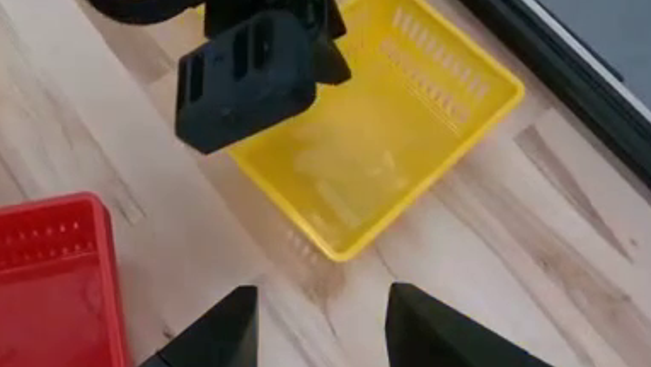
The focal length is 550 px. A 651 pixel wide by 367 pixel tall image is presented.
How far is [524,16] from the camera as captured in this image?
1.339ft

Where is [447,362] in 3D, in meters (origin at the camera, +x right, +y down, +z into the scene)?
(0.016, 0.024, 0.076)

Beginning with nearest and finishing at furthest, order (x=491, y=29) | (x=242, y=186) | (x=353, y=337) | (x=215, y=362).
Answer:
(x=215, y=362) → (x=353, y=337) → (x=242, y=186) → (x=491, y=29)

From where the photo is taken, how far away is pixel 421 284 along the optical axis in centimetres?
34.0

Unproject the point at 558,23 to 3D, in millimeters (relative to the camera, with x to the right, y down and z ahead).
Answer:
(165, -114, 418)

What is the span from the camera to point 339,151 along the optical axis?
366 millimetres

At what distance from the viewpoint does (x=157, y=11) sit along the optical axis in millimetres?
221

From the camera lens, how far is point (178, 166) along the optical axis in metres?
0.35

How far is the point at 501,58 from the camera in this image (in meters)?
0.41

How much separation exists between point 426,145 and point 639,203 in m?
0.14

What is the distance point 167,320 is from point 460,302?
0.572 ft

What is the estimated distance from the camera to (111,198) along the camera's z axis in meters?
0.34

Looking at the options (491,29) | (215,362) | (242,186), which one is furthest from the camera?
(491,29)

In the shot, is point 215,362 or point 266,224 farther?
point 266,224

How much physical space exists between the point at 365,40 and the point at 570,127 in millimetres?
151

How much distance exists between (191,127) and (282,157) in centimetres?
16.1

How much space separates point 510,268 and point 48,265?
0.28 meters

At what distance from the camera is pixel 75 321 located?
0.975 feet

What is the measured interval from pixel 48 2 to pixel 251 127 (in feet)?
0.90

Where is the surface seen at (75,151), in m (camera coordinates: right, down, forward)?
(-0.160, -0.021, 0.345)

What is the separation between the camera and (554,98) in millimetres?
402

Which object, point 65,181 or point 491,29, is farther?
point 491,29

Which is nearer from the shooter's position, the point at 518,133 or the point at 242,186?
the point at 242,186
